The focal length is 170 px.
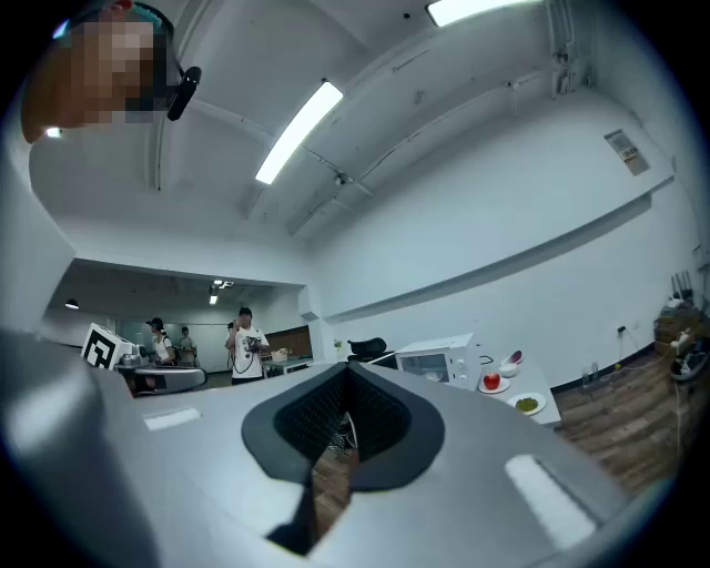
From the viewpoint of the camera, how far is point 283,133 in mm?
1104

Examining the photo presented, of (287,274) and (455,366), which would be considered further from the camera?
(287,274)

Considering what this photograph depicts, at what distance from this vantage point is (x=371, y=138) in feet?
5.488

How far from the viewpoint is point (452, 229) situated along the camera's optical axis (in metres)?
1.590

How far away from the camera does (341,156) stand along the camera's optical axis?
1.888 m

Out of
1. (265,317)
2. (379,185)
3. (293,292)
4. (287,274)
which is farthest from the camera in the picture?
(265,317)

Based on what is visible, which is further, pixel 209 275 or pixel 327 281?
pixel 327 281

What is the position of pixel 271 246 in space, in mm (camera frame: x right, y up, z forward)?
(-1432, 600, 2684)

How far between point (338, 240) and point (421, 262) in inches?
57.69

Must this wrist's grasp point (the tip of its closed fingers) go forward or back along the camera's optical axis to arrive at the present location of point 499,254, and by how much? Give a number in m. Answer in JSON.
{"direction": "forward", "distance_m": 1.161}

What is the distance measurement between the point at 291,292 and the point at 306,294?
1031mm

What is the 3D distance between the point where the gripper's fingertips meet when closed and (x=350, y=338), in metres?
2.658

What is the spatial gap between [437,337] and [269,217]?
10.542 ft

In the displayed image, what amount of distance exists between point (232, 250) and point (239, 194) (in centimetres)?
89.5

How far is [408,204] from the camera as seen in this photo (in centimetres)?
194.4

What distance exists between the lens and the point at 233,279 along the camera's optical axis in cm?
214.4

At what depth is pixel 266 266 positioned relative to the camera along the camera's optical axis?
253.5cm

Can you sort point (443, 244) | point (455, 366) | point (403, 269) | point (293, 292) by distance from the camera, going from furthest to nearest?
point (293, 292)
point (403, 269)
point (443, 244)
point (455, 366)

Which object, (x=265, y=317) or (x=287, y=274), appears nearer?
(x=287, y=274)

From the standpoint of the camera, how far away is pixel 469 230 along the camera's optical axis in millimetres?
1466

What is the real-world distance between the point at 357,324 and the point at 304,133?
96.11 inches

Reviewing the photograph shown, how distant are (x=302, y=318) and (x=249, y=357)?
5.274 ft

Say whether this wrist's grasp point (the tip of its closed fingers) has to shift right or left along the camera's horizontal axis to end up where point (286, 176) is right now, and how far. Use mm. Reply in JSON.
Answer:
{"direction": "left", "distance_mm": 908}

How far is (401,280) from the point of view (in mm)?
1966

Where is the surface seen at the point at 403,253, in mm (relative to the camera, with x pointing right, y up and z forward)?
(587, 341, 1967)

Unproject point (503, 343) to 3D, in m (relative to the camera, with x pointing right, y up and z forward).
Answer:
(1.458, -0.607, 1.278)

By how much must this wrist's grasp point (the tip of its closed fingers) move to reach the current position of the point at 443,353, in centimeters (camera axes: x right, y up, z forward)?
(44.7, -30.3, 63.5)
